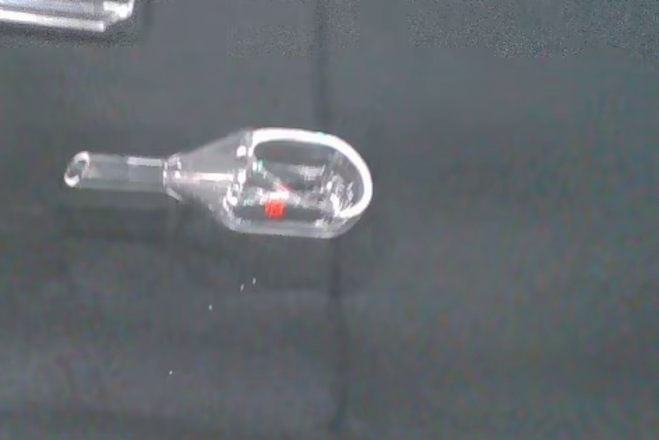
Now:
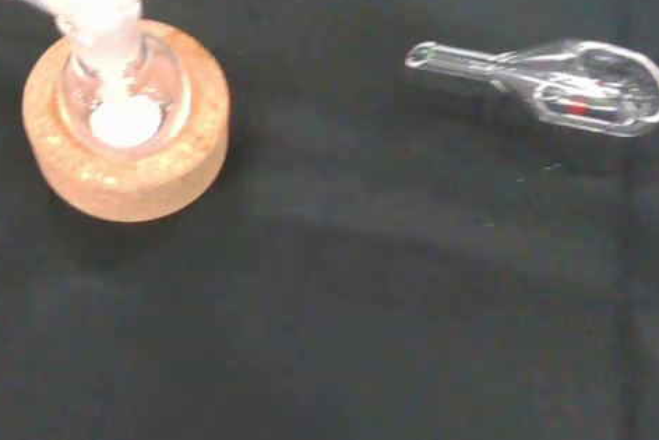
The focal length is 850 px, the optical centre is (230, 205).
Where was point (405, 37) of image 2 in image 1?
[69, 148]
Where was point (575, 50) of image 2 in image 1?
[259, 142]
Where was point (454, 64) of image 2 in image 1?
[121, 176]
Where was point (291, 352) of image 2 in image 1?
out of view
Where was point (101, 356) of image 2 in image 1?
out of view
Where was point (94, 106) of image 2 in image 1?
out of view
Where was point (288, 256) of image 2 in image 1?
out of view
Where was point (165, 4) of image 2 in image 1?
out of view
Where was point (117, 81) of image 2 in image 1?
out of view
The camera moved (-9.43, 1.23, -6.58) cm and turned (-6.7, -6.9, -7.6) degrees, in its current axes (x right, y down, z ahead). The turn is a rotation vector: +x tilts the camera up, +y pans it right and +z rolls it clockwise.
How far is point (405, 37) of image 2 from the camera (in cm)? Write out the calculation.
Match in image 1: (69, 148)
Lens distortion: small
Without the rotation = (69, 148) rotated by (6.7, 6.9, 7.6) degrees = (187, 34)
Parallax in x = 187 - 405 = -218 px
Pixels from centre = 187 - 230 = -43 px
Depth = (focal length * move right - pixels from centre * move ahead) / parallax = (850 * (-9.43) - (-43) * (-6.58)) / (-218) = (-8015.5 - 282.94) / (-218) = -8298.44 / (-218) = 38.1 cm
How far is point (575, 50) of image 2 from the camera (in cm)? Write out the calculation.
Match in image 1: (259, 142)
Lens distortion: small
Without the rotation = (259, 142) rotated by (6.7, 6.9, 7.6) degrees = (379, 51)
Parallax in x = 379 - 575 = -196 px
Pixels from centre = 379 - 230 = 149 px
Depth = (focal length * move right - pixels from centre * move ahead) / parallax = (850 * (-9.43) - 149 * (-6.58)) / (-196) = (-8015.5 - (-980.42)) / (-196) = -7035.08 / (-196) = 35.9 cm
